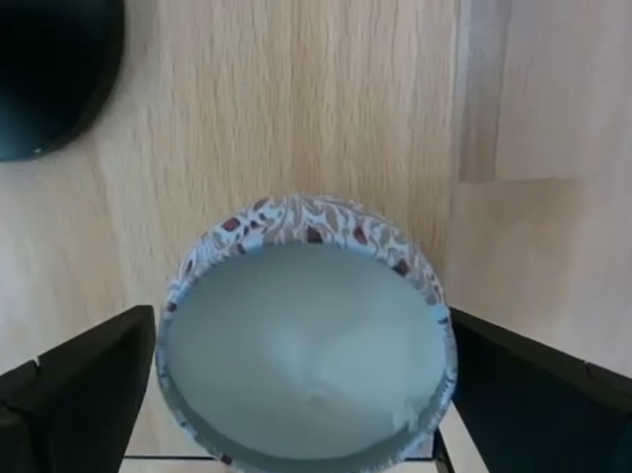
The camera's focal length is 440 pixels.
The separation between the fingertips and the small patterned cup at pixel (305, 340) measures 1.9 cm.
